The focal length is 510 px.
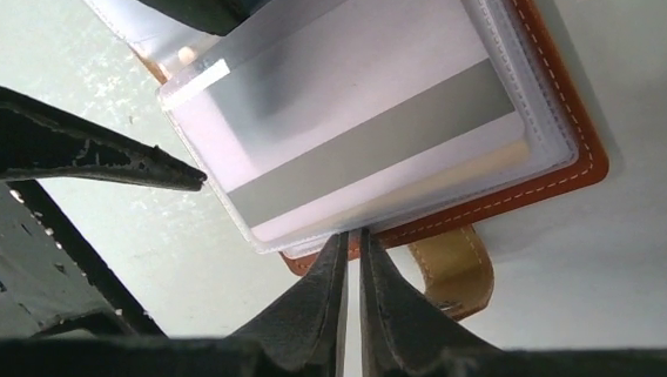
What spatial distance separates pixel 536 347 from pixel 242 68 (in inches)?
4.90

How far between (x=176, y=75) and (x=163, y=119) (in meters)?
0.035

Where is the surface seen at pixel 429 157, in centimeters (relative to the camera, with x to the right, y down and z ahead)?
(2.3, -0.7, 12.1)

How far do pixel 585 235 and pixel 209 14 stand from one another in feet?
0.366

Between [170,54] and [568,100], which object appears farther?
[170,54]

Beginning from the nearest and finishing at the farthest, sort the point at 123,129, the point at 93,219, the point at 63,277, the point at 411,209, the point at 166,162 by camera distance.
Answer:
the point at 166,162 < the point at 411,209 < the point at 123,129 < the point at 93,219 < the point at 63,277

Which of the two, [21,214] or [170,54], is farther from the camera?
[21,214]

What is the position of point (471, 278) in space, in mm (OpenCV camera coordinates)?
(40, 26, 144)

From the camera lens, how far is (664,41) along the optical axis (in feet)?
0.340

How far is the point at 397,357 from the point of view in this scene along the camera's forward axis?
0.212 ft

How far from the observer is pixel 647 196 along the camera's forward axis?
12.2cm

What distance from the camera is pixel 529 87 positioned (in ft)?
0.351

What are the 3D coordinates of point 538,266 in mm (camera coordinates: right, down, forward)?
(60, 23, 144)

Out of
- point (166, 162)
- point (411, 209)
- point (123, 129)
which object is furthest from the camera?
point (123, 129)

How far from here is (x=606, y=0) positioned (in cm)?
10.4

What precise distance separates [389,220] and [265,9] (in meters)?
0.063

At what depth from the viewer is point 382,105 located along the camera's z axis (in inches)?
4.66

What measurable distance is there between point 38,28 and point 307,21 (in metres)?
0.105

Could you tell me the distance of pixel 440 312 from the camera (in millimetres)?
88

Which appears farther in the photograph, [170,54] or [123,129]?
[123,129]

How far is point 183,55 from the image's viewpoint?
14.0cm

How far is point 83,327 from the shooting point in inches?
10.00

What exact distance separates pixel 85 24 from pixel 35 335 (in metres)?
0.192
